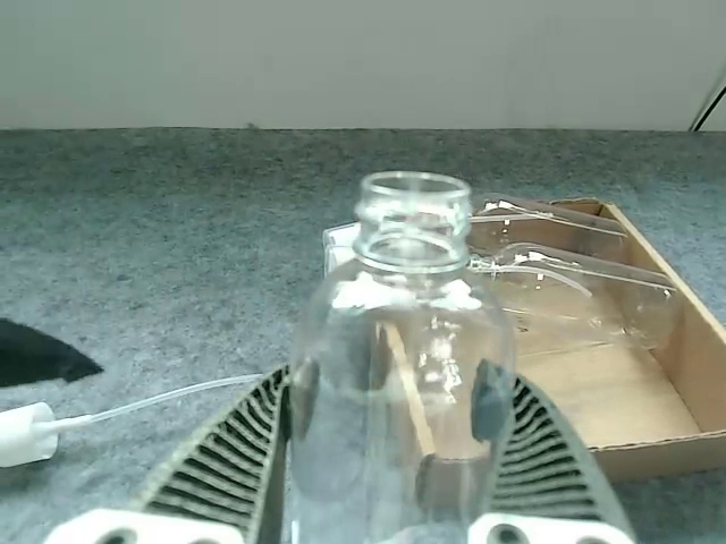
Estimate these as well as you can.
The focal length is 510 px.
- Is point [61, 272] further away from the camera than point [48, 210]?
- no
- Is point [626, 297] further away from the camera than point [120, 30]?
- no
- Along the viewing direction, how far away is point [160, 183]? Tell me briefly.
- Maybe 38.8 centimetres.
